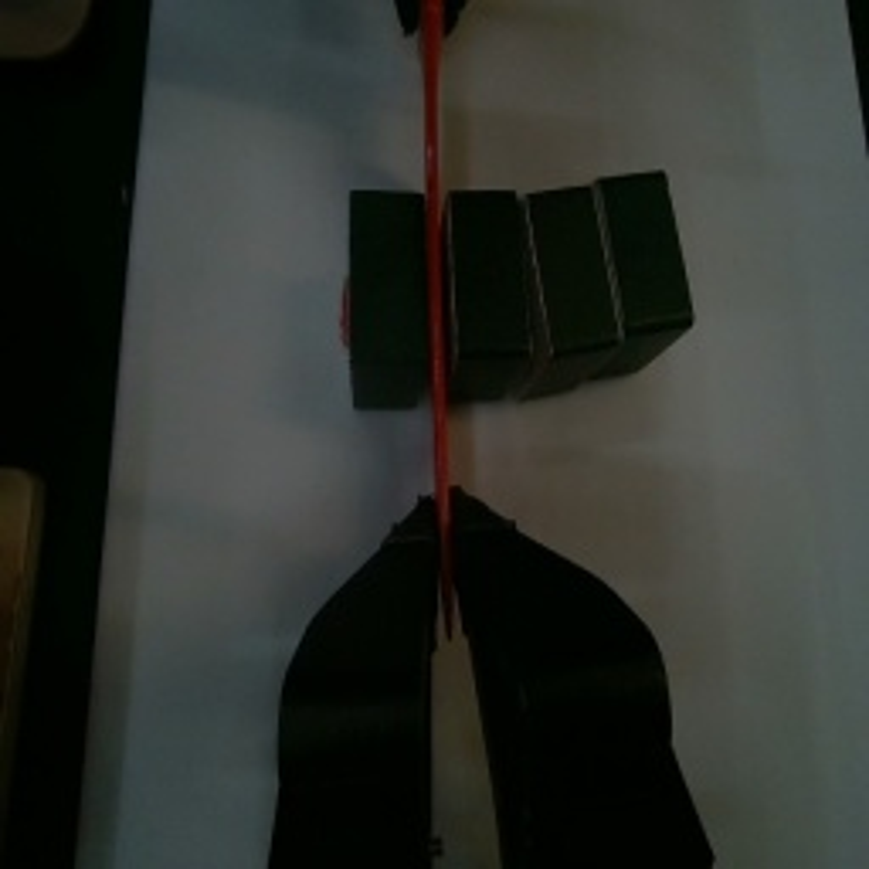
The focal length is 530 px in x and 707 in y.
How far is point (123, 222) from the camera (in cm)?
15.9
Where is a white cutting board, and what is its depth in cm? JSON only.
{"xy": [239, 510], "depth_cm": 14.5}
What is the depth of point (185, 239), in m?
0.159
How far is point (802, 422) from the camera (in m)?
0.163
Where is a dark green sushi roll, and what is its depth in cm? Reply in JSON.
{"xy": [561, 290], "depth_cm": 13.1}
